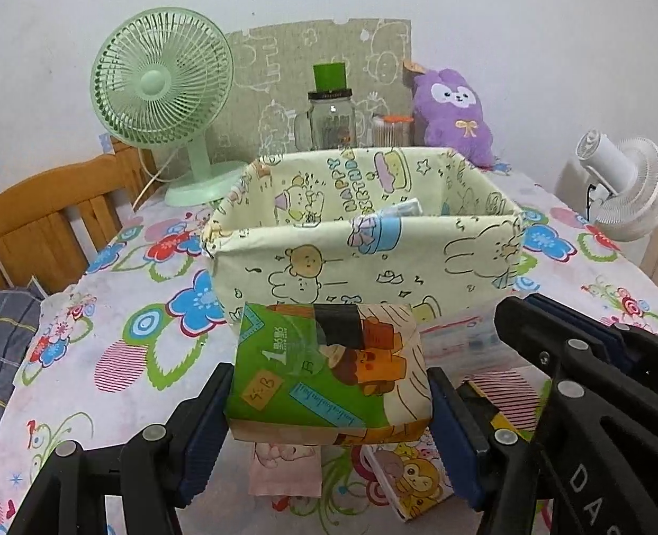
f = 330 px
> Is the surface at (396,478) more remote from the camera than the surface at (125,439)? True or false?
False.
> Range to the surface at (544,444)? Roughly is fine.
It's about 2 in away.
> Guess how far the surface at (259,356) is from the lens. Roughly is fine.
4 in from the camera.
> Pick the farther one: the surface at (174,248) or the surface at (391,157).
The surface at (174,248) is more distant.
